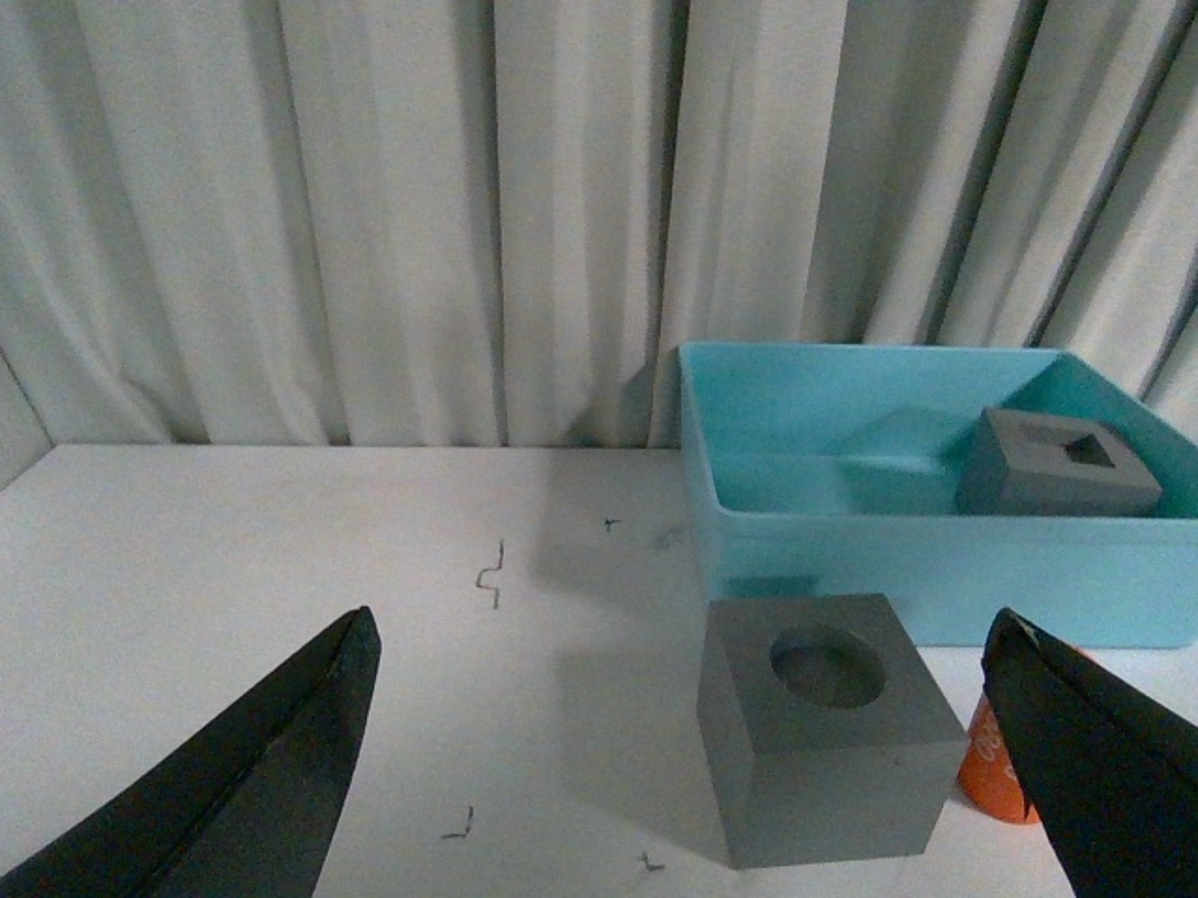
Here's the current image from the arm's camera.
Give your best guess for how wide the recessed cube @ [824, 751] is. Answer in inches. Tell me briefly.
=> Close to 4.6 inches.
For this image, determine the depth of the recessed cube @ [824, 751]. Answer in inches. Answer in a sentence.
=> It's 11.4 inches away.
